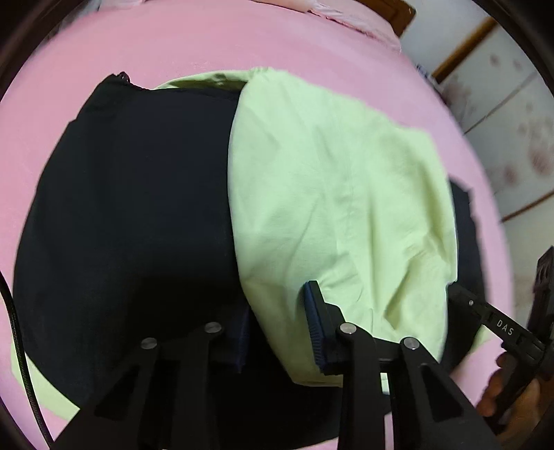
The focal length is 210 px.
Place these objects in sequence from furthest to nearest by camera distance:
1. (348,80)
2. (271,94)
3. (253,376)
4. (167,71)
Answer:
(348,80)
(167,71)
(271,94)
(253,376)

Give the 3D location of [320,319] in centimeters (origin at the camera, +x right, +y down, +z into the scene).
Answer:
(1.8, 3.5, 8.2)

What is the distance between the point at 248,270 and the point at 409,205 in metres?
0.163

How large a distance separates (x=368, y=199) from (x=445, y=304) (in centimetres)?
13.7

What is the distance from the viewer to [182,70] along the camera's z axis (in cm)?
16.3

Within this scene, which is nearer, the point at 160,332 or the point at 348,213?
the point at 160,332

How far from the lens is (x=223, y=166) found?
0.123m

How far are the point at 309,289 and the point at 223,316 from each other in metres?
0.043

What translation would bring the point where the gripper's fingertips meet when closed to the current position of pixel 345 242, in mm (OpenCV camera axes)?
(45, -29, 3)

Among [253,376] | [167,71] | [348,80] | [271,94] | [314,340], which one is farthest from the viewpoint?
[348,80]

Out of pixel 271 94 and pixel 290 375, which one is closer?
pixel 290 375

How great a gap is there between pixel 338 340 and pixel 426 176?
0.648ft

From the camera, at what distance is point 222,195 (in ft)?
0.391

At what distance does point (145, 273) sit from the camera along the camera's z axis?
9.6 cm

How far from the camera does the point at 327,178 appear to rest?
0.133 meters

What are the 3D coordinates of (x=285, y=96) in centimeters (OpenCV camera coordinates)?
(0.6, -9.8, 12.9)

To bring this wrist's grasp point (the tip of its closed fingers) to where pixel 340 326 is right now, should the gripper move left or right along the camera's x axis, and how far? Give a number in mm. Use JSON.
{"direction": "right", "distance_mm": 25}

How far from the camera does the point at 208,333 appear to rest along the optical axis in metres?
0.070

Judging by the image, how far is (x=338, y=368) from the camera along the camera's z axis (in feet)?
0.208

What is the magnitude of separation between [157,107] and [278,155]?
0.099m

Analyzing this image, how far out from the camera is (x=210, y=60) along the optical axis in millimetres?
183

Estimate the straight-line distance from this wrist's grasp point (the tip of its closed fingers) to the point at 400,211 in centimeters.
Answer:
12.9

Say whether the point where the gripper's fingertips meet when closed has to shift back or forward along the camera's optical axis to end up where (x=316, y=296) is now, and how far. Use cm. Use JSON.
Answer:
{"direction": "back", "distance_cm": 3.4}

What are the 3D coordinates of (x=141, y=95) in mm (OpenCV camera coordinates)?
(-107, -110, 117)

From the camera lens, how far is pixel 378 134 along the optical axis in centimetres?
17.3

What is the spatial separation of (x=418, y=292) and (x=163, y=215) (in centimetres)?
19.7

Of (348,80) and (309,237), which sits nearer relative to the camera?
(309,237)
